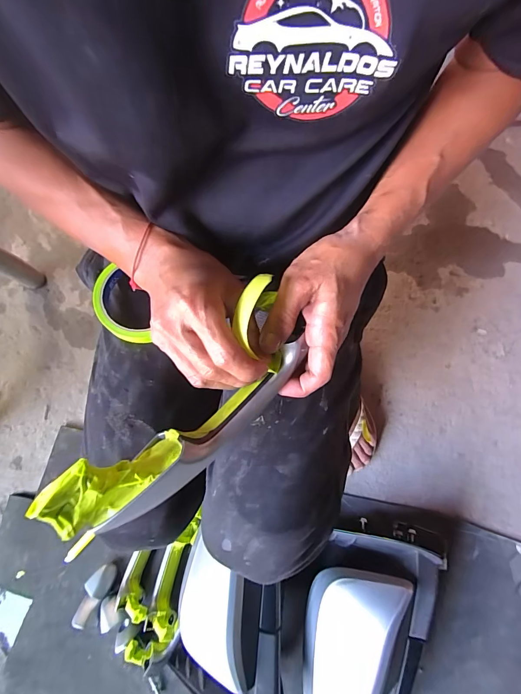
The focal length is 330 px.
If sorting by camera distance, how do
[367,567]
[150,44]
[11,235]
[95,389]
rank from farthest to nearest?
1. [11,235]
2. [367,567]
3. [95,389]
4. [150,44]

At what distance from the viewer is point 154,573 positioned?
0.598m

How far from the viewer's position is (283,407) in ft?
0.990

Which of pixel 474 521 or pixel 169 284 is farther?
pixel 474 521

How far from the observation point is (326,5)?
15.8 centimetres

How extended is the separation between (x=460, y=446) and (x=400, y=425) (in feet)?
0.391

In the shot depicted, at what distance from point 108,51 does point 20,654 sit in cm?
88.4

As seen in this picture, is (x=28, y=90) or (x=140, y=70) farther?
(x=28, y=90)

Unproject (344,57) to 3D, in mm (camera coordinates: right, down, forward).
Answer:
(45, -157, 178)

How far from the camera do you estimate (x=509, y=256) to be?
2.592 feet

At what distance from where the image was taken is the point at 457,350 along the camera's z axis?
0.720 metres

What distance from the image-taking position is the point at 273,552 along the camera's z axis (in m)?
0.277

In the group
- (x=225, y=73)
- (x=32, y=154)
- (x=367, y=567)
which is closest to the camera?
(x=225, y=73)

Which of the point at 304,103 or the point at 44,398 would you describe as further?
the point at 44,398

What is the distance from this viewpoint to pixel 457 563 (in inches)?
23.71

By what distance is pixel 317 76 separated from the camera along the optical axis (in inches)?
7.32

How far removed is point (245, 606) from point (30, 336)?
2.264 ft

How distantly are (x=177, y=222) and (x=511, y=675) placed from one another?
850 mm

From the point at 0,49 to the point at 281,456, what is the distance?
0.314 meters

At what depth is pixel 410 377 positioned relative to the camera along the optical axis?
70.3cm

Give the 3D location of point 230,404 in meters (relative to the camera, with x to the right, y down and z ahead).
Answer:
(-0.025, 0.047, 0.269)

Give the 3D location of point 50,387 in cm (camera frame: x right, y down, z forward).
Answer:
(-45.0, 8.7, 70.7)

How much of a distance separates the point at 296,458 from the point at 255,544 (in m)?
0.076
